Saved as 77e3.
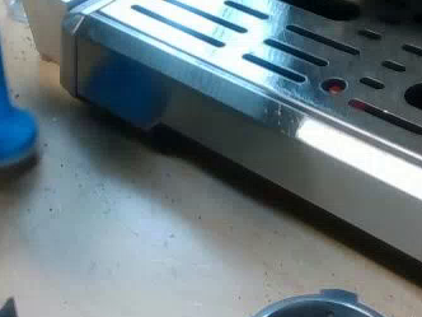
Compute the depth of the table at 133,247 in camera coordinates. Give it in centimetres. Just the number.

35.1

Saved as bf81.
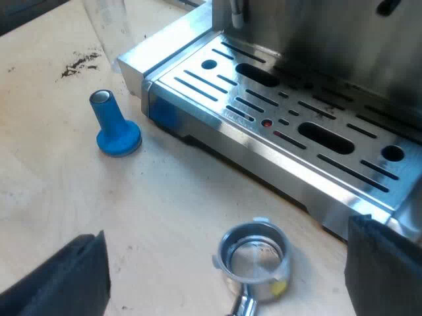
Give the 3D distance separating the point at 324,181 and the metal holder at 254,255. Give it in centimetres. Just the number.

8.8

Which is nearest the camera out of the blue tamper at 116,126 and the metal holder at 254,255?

metal holder

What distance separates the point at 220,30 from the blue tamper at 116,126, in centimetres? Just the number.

17.9

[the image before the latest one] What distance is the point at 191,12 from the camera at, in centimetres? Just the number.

39.4

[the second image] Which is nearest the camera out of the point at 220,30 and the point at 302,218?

point at 302,218

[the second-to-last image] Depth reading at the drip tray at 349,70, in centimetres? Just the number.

33.9

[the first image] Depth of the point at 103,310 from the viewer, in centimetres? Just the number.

32.5

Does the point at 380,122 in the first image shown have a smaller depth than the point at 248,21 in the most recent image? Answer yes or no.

Yes.

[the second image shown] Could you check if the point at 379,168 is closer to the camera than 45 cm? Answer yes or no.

Yes.

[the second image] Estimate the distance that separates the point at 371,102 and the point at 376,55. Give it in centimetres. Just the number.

4.5

